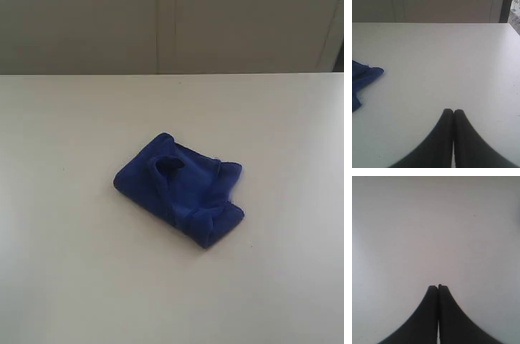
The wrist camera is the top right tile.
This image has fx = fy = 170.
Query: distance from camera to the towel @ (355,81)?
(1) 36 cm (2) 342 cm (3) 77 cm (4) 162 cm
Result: (1) 36 cm
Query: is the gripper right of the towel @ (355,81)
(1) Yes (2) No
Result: (1) Yes
